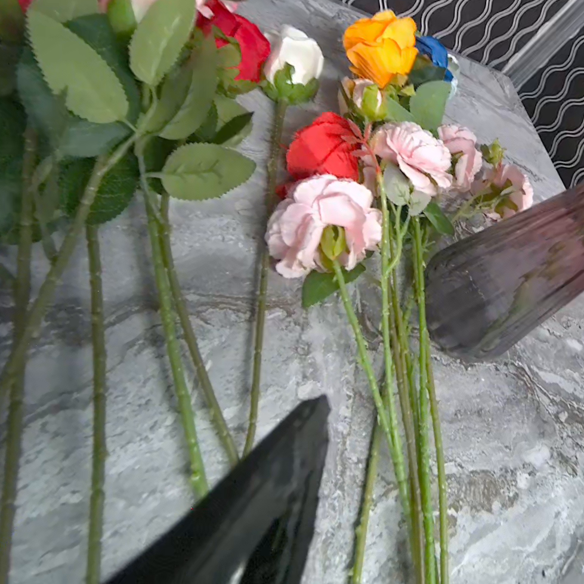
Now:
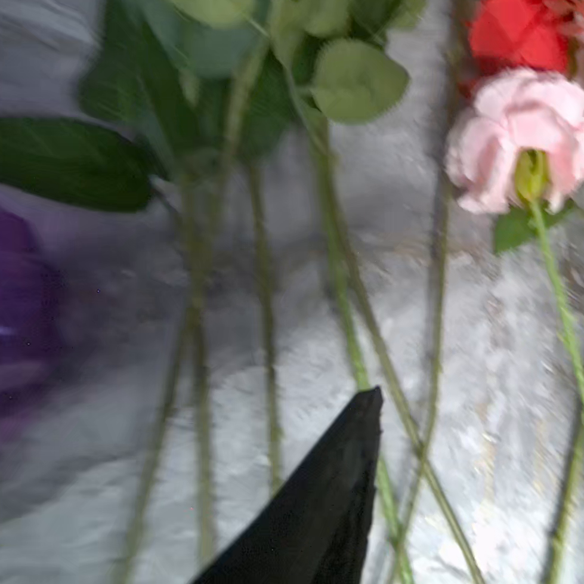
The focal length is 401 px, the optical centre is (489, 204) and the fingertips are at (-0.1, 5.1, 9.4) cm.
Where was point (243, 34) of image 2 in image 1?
[117, 131]
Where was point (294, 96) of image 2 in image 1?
[143, 179]
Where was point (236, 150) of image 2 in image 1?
[87, 214]
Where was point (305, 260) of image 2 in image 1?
[129, 315]
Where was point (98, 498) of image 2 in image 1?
out of view
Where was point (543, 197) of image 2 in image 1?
[343, 258]
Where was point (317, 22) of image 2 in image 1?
[170, 131]
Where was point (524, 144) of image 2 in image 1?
[328, 221]
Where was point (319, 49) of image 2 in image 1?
[174, 148]
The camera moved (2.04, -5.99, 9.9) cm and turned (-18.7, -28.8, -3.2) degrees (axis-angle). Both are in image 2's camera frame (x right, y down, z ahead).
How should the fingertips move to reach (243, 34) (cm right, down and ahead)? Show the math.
Match in image 1: (117, 131)
Lens distortion: small
Without the rotation = (117, 131) rotated by (18.7, 28.8, 3.2) degrees = (377, 7)
Parallax in x = 377 - 243 = 134 px
Pixels from centre = 377 - 489 = -112 px
Depth = (focal length · move right - pixels from centre · move ahead) / parallax = (401 · 2.04 - (-112) · 9.9) / 134 = (818.04 - (-1108.8)) / 134 = 1926.84 / 134 = 14.4 cm
Right of the camera ≈ -8.8 cm
Down from the camera ≈ -5.7 cm
Offset = (right, down, depth) - fingertips = (-8.8, -5.7, 14.4) - (-0.1, 5.1, 9.4) = (-8.7, -10.8, 5.0) cm
Between the fingers? no
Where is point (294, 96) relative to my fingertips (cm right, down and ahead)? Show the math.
Match in image 1: (143, 179)
Lens distortion: small
Without the rotation = (143, 179) rotated by (18.7, 28.8, 3.2) degrees = (397, 49)
Parallax in x = 397 - 294 = 103 px
Pixels from centre = 397 - 489 = -92 px
Depth = (focal length · move right - pixels from centre · move ahead) / parallax = (401 · 2.04 - (-92) · 9.9) / 103 = (818.04 - (-910.8)) / 103 = 1728.84 / 103 = 16.8 cm
Right of the camera ≈ -8.2 cm
Down from the camera ≈ -4.2 cm
Offset = (right, down, depth) - fingertips = (-8.2, -4.2, 16.8) - (-0.1, 5.1, 9.4) = (-8.1, -9.3, 7.4) cm
Between the fingers? no
